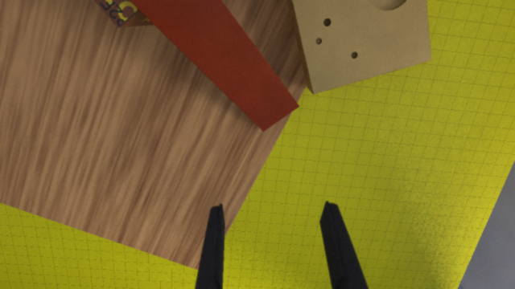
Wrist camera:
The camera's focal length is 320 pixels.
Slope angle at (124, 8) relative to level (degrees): 0
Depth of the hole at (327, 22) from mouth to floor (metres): 0.010
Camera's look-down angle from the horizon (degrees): 68
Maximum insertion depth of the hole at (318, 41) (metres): 0.005
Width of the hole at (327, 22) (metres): 0.006
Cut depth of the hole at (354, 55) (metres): 0.006
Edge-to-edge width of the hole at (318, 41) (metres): 0.005
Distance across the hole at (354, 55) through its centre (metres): 0.005
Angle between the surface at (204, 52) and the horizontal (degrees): 32
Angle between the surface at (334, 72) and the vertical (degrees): 90
